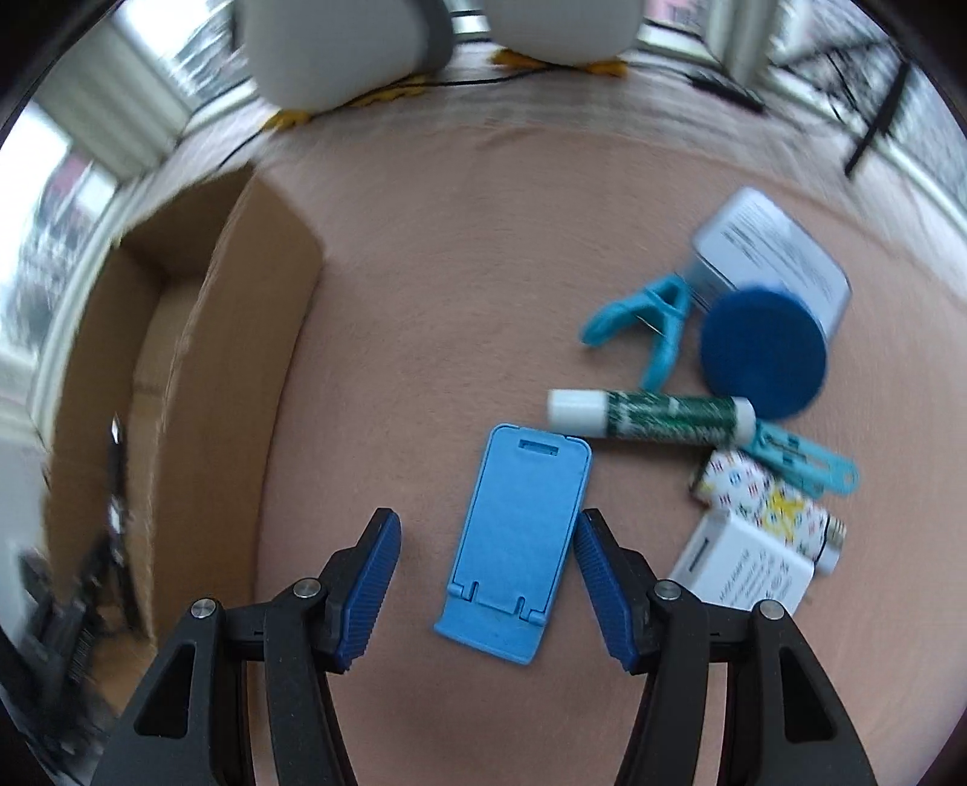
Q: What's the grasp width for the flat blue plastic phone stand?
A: 3.5 cm
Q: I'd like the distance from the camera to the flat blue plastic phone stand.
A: 11.5 cm
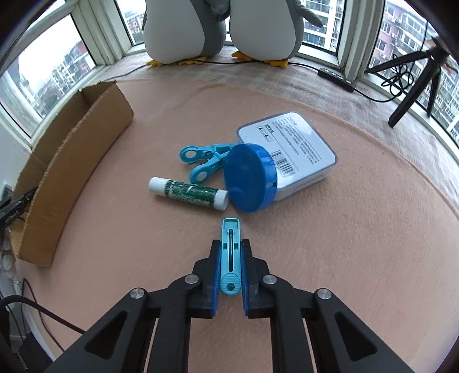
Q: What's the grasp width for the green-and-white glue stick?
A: 1.6 cm
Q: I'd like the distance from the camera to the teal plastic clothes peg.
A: 10.2 cm
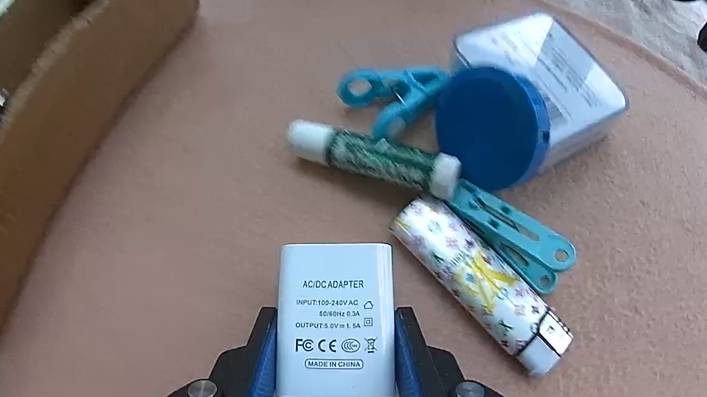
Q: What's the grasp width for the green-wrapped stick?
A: 1.5 cm
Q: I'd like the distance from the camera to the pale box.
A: 14.0 cm
